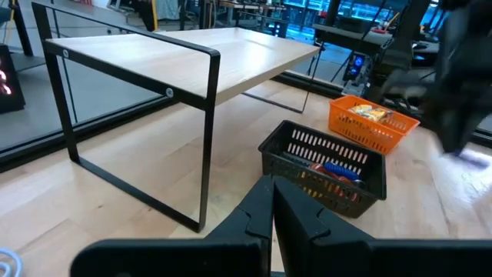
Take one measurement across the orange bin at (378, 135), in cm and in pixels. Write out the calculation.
Real size ≈ 14.4 cm
Edges: (329, 109), (402, 137)
Apparent size = sqrt((402 - 329)^2 + (137 - 109)^2) = 78 px
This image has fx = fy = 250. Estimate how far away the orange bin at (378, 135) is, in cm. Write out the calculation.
Distance = focal length * real size / apparent size = 250 * 14.4 / 78 = 46.2 cm
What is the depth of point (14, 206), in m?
0.26
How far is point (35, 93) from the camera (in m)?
2.18
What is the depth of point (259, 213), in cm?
7.0
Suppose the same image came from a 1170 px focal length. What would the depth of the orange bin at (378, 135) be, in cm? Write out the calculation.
Distance = focal length * real size / apparent size = 1170 * 14.4 / 78 = 216.0 cm
